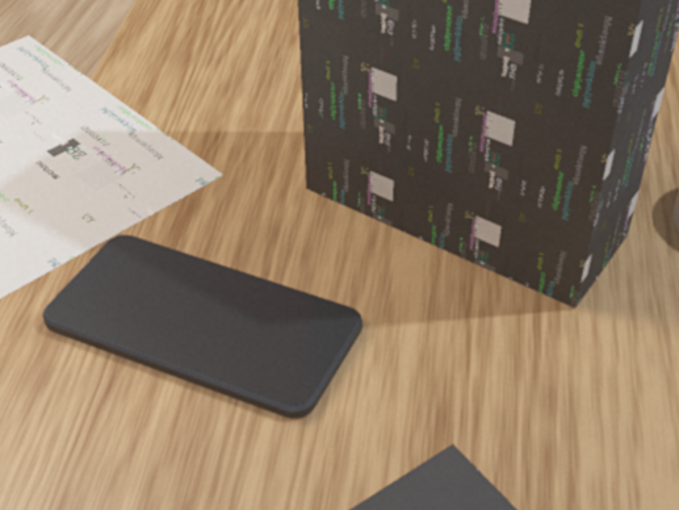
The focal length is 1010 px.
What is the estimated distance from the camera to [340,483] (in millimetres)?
437

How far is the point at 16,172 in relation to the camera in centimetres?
59.5

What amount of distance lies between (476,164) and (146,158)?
0.212 metres

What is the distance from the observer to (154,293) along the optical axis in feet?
1.677

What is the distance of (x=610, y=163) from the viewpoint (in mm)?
451

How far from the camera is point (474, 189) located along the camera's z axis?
50.3 centimetres

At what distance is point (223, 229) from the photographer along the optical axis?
0.558 m

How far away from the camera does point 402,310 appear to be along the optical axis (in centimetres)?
51.1

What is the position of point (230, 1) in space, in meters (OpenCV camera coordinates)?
(-0.078, -0.182, 0.738)

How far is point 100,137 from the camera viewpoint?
0.620 metres

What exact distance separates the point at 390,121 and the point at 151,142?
174mm

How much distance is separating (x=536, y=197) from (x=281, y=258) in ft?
0.463

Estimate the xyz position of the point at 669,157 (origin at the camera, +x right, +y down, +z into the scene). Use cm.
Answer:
(19.8, -5.9, 60.1)

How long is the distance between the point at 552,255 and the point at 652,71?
102 mm

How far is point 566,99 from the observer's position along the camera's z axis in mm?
439

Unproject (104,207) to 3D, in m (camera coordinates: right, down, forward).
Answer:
(-0.131, -0.027, 0.573)
